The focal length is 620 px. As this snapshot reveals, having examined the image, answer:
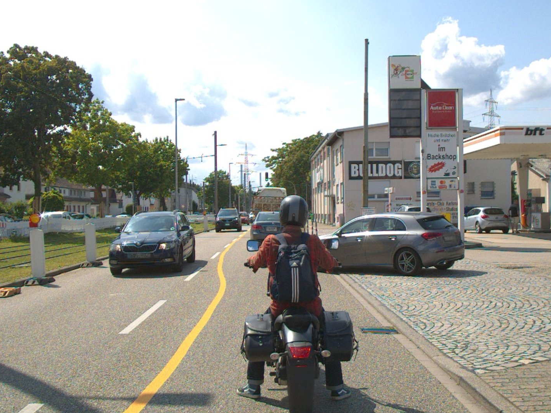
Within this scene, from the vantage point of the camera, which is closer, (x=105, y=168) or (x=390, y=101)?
(x=390, y=101)

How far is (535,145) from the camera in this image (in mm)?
30395

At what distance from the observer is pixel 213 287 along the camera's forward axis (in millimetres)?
12768

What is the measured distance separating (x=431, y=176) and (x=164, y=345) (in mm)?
20070

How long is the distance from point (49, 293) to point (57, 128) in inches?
1369

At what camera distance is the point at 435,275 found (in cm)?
1393

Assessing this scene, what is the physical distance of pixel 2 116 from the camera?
38.9 m

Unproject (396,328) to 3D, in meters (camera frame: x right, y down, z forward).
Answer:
(1.65, 1.58, 8.45)

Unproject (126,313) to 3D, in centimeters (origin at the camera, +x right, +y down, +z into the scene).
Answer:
(-230, 157, 968)

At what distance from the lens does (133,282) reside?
1384 cm

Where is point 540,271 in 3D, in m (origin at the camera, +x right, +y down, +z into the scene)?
(6.02, 1.41, 14.06)

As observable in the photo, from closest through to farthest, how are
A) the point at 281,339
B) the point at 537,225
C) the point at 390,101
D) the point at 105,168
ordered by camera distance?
the point at 281,339 < the point at 390,101 < the point at 537,225 < the point at 105,168

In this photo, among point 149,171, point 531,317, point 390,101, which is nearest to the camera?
point 531,317

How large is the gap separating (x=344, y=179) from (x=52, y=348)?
43410 mm

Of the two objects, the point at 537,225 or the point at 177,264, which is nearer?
the point at 177,264

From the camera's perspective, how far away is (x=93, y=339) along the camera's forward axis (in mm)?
7639

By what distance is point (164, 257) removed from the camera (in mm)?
15763

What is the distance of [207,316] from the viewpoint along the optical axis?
9597 millimetres

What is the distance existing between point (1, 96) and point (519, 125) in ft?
97.8

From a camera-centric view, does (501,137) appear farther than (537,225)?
No

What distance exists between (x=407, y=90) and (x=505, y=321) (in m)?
18.4

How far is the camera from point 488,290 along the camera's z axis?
11099 mm

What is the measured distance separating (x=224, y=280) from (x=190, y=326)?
541cm
